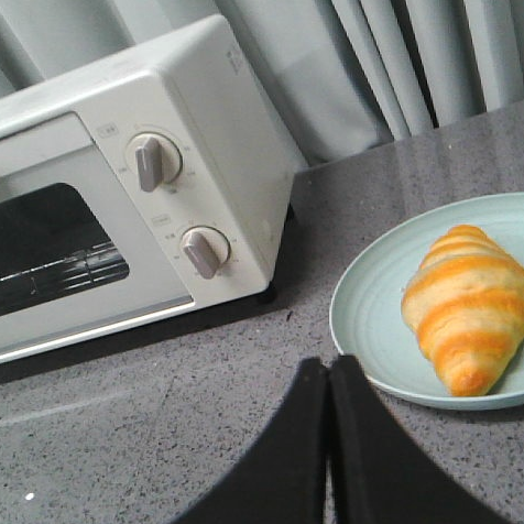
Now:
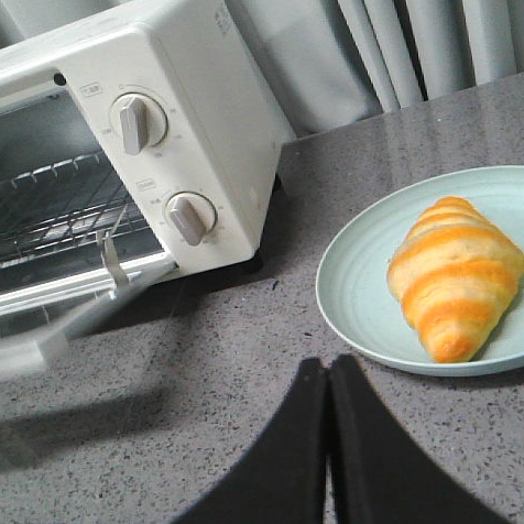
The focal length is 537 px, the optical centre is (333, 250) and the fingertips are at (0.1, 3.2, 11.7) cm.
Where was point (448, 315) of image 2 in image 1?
[464, 347]
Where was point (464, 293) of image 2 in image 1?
[479, 324]
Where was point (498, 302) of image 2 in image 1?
[514, 332]
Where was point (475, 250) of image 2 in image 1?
[489, 280]
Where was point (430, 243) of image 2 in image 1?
[444, 273]
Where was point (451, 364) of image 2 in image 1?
[469, 398]
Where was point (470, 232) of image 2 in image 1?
[484, 262]
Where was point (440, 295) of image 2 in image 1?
[456, 326]
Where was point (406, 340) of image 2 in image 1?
[422, 373]
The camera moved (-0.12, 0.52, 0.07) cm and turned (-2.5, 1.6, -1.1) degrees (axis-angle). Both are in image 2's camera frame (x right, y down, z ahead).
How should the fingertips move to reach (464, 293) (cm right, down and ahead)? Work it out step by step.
Same point in image 1: (479, 324)
Lens distortion: small
Without the rotation = (479, 324) rotated by (2.5, -1.6, 1.1) degrees = (461, 302)
Shift in y = 302 - 293 = 9 px, too small to triangulate
Depth ~ 29.9 cm
Right of the camera = (x - centre x) * depth / focal length = (464 - 333) * 29.9 / 537 = 7.3 cm
Down from the camera = (y - centre y) * depth / focal length = (293 - 250) * 29.9 / 537 = 2.4 cm
From the fingertips = (right, down, depth) - fingertips = (7.3, 2.4, 29.9) - (0.1, 3.2, 11.7) = (7.2, -0.8, 18.2) cm
Between the fingers? no
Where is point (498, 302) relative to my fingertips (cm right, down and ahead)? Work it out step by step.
Same point in image 1: (514, 332)
Lens distortion: small
Without the rotation = (514, 332) rotated by (2.5, -1.6, 1.1) degrees = (495, 311)
Shift in y = 311 - 302 = 9 px, too small to triangulate
Depth ~ 30.4 cm
Right of the camera = (x - centre x) * depth / focal length = (498 - 333) * 30.4 / 537 = 9.3 cm
Down from the camera = (y - centre y) * depth / focal length = (302 - 250) * 30.4 / 537 = 2.9 cm
From the fingertips = (right, down, depth) - fingertips = (9.3, 2.9, 30.4) - (0.1, 3.2, 11.7) = (9.2, -0.3, 18.7) cm
Between the fingers? no
